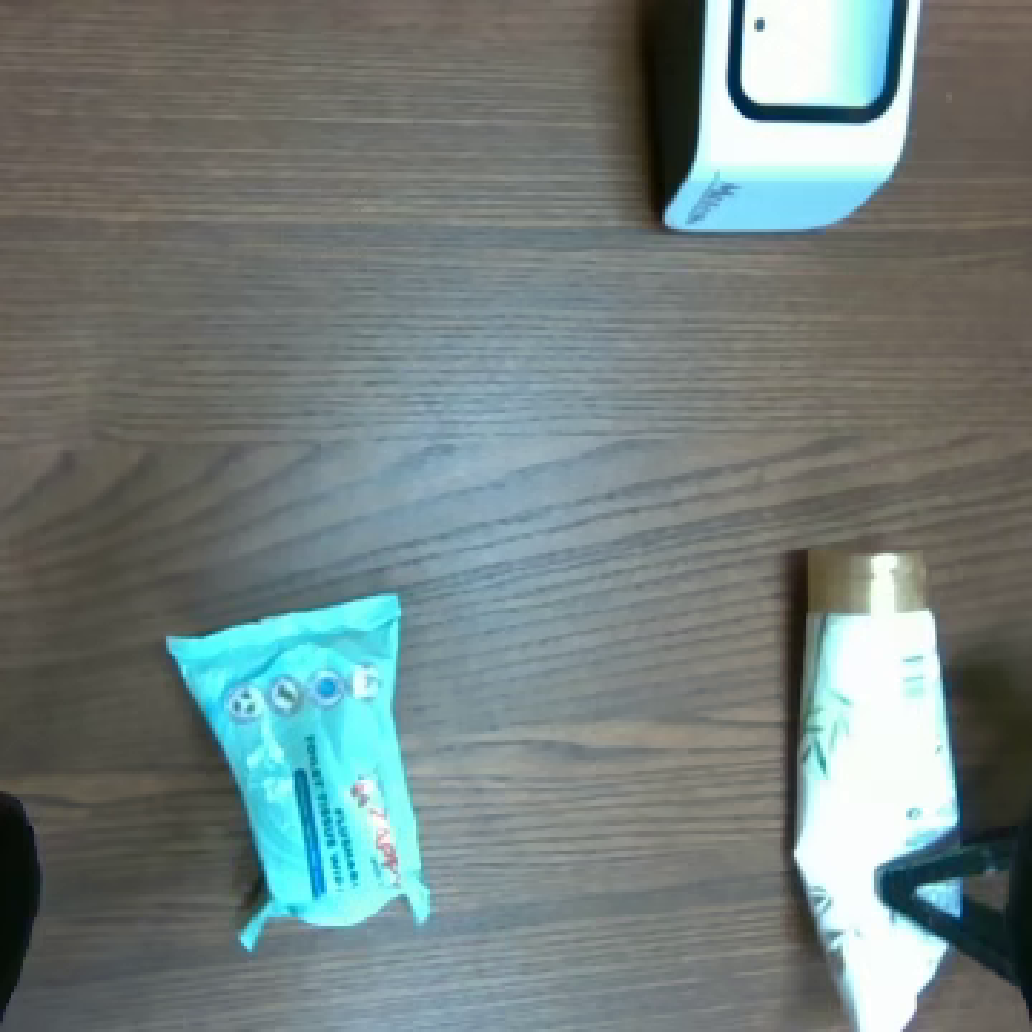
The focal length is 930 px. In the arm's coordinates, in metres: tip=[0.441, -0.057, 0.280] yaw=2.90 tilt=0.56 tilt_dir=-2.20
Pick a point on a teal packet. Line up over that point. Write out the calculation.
Teal packet: at (290, 675)
Going straight down, the gripper lands at: (347, 646)
Offset right in the image ≈ -0.021 m
Offset up in the image ≈ -0.010 m
Image right, in the arm's axes = (cos(yaw), sin(yaw)) = (cos(2.90), sin(2.90)) = (-0.971, 0.239)
Image up, in the arm's axes = (-sin(yaw), cos(yaw)) = (-0.239, -0.971)
Move = offset right × image right + offset up × image up = -0.021 × (-0.971, 0.239) + (-0.010) × (-0.239, -0.971) = (0.023, 0.005) m
Goal = tip + move = (0.441, -0.057) + (0.023, 0.005) = (0.464, -0.052) m
Distance to move = √(0.023² + 0.005²) = 0.024 m
Already lined up (within 0.02 m)? 0.024 ≥ 0.02, so no
